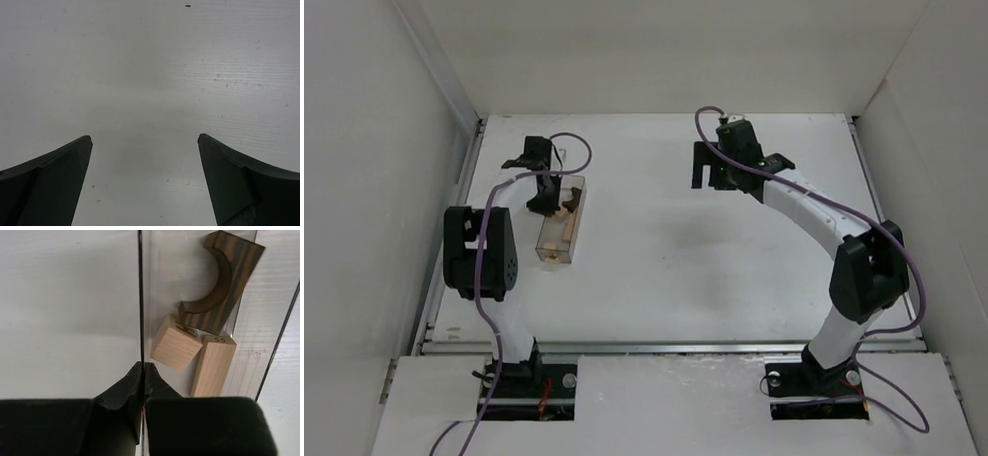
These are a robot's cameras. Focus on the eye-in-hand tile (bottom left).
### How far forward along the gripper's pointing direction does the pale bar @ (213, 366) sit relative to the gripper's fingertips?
0.5 cm

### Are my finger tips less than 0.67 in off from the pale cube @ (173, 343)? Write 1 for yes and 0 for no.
0

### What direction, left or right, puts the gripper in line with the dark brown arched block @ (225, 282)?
Right

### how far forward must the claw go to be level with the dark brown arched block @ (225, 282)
3.5 cm

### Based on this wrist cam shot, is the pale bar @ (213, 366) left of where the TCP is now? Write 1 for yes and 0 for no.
0

